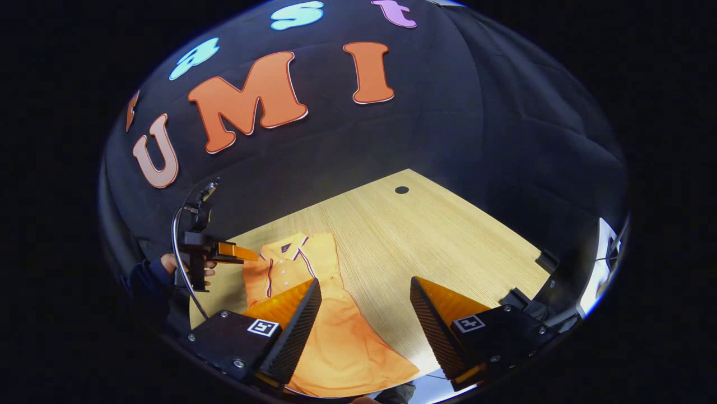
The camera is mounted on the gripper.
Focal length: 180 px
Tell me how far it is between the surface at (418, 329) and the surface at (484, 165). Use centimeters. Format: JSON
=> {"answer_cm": 78.3}
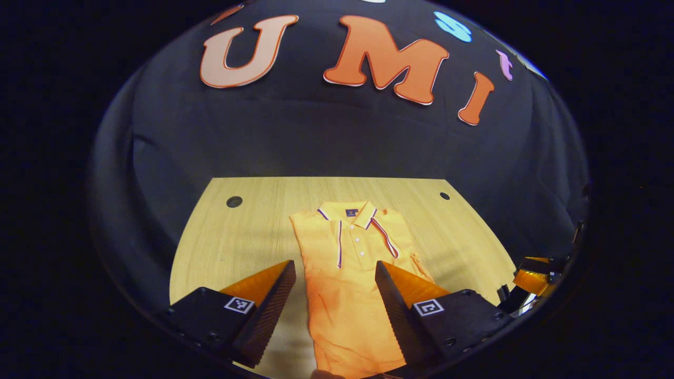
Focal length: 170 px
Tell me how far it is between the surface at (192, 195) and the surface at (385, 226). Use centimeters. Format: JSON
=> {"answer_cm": 77.6}
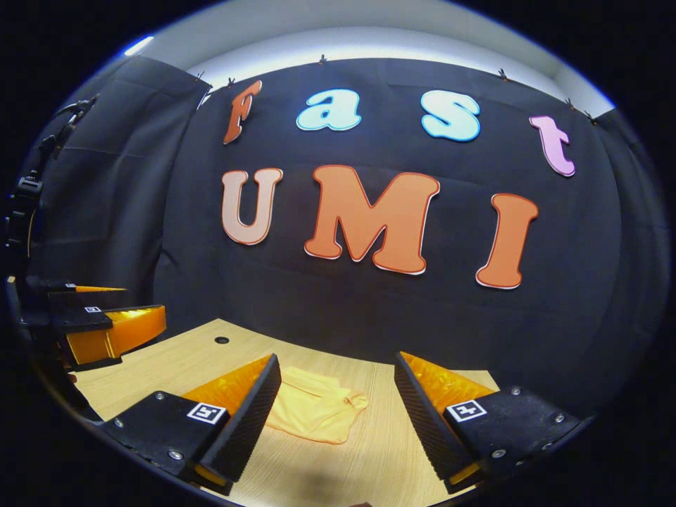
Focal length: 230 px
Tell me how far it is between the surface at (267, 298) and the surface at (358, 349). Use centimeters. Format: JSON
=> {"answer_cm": 36.8}
